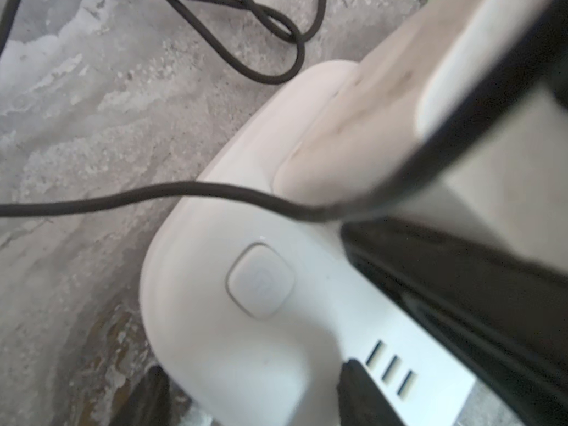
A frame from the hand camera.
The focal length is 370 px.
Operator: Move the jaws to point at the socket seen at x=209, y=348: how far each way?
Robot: 0.010 m left, 0.012 m up
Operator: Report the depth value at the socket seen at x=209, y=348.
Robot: ~0.089 m
